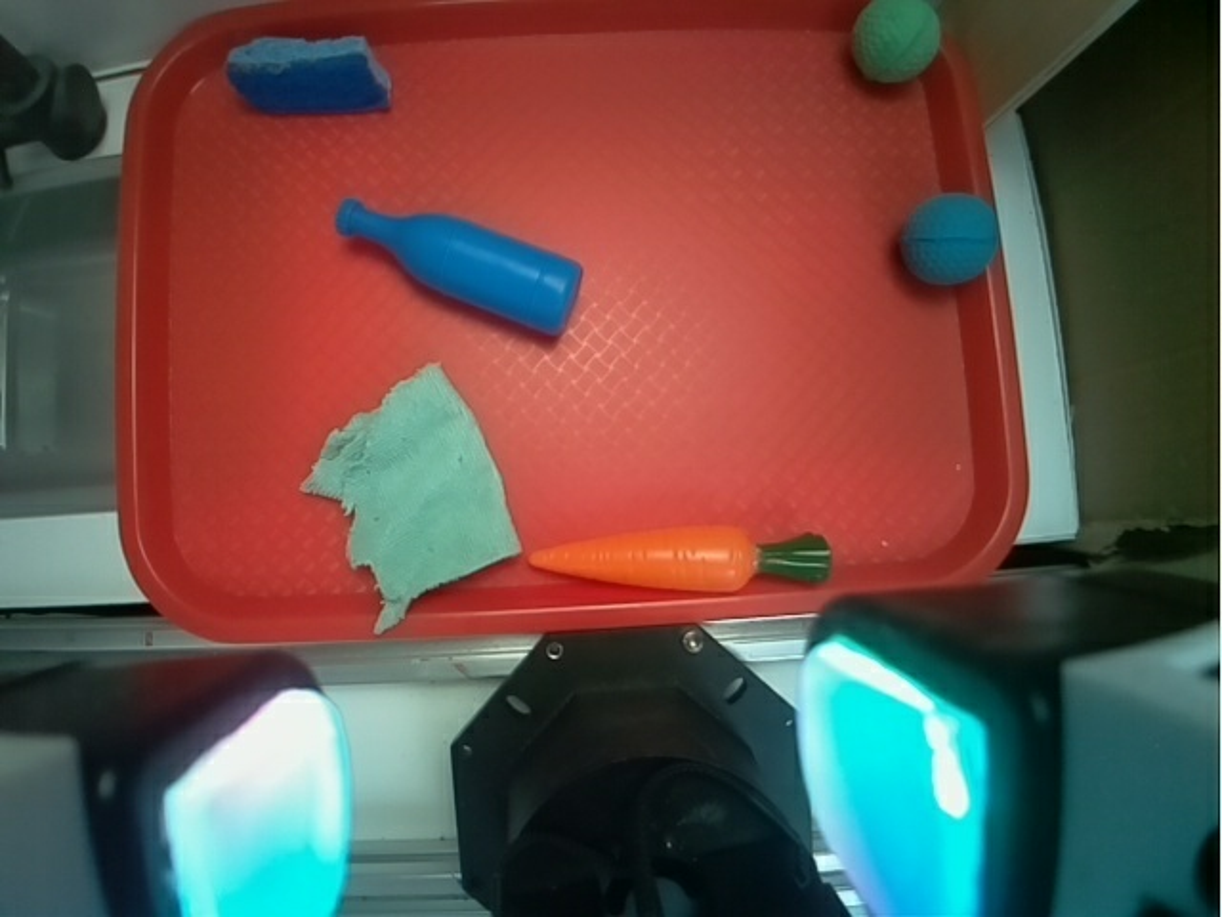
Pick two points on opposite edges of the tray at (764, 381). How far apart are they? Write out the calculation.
True span ≈ 41.7 cm
Opposite edges: (120, 326), (1007, 302)
Apparent span = sqrt((1007 - 120)^2 + (326 - 302)^2) = 887 px
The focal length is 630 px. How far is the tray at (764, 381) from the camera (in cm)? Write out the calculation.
Depth = focal length * true span / apparent span = 630 * 41.7 / 887 = 29.6 cm
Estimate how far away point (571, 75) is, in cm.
30.7
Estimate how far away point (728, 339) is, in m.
0.300
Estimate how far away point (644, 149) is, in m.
0.305
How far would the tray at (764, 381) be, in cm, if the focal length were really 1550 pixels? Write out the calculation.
Depth = focal length * true span / apparent span = 1550 * 41.7 / 887 = 72.9 cm
